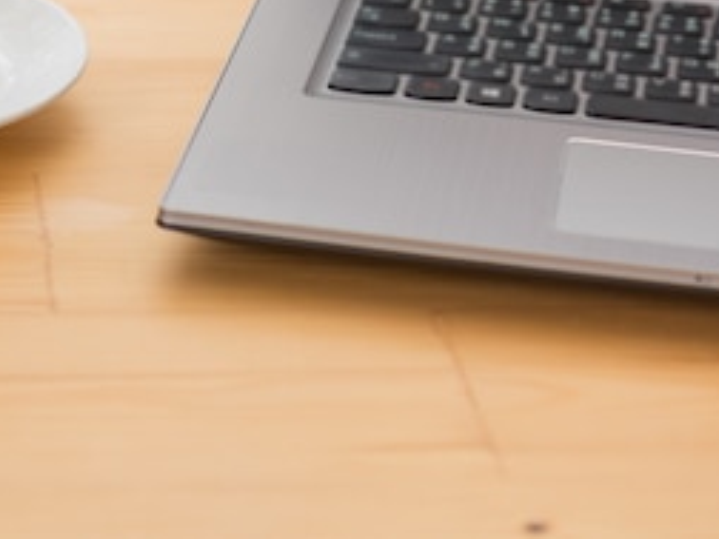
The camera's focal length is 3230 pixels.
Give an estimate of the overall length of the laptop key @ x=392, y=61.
Approx. 35 millimeters.
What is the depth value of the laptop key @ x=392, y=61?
Approx. 1002 millimeters.
